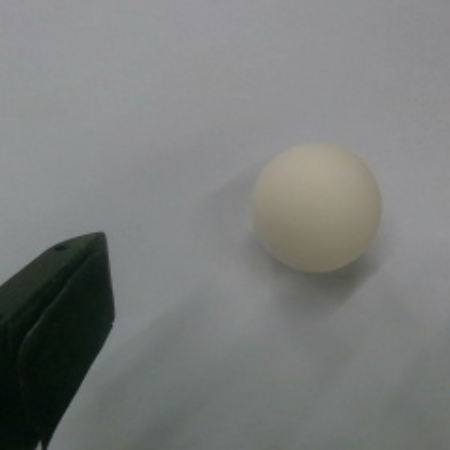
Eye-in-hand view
Find the true width of the ball @ (317, 207). I'd estimate 37mm.
Camera distance of the ball @ (317, 207)? Roughly 108mm from the viewpoint.
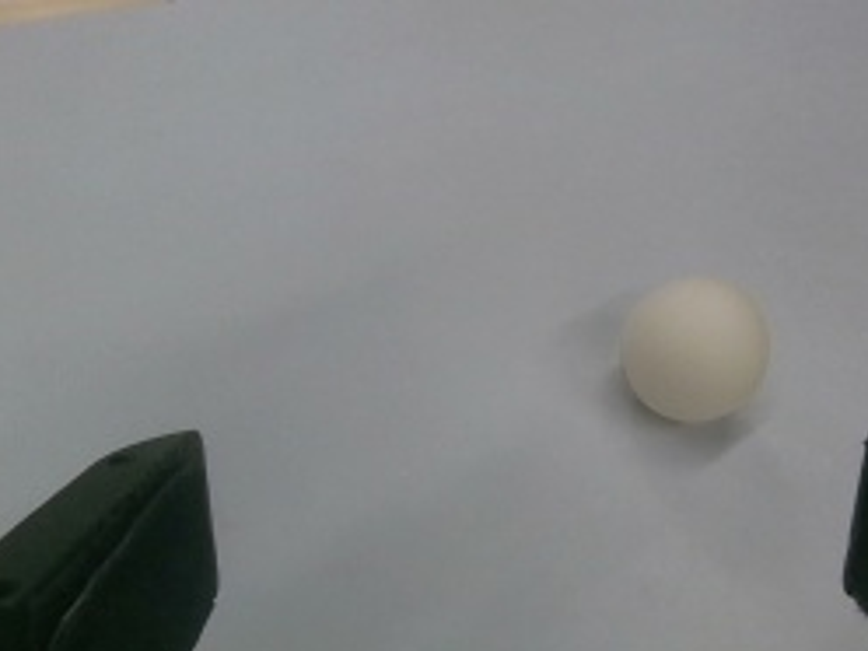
Camera distance of the ball @ (698, 351)? Roughly 193mm from the viewpoint.
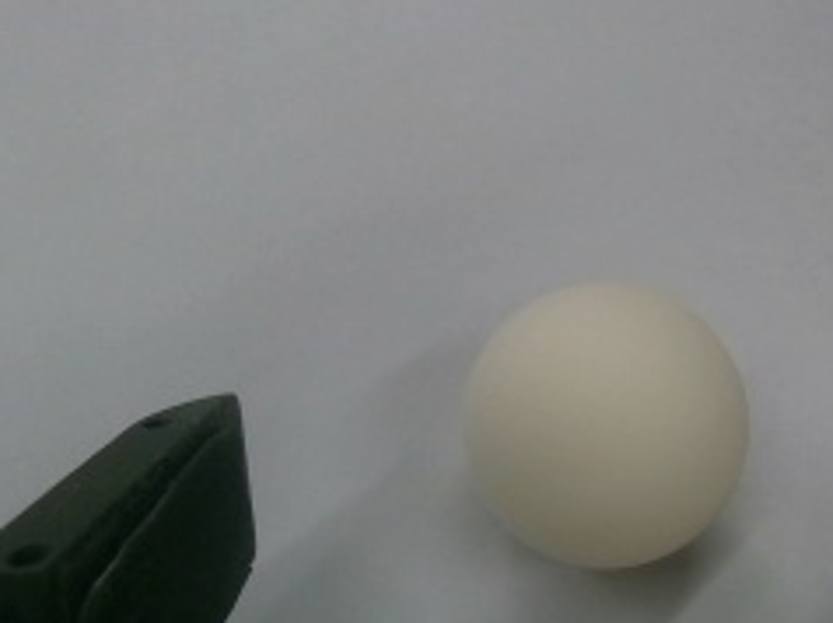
Camera distance of the ball @ (607, 421)? Roughly 89mm from the viewpoint.
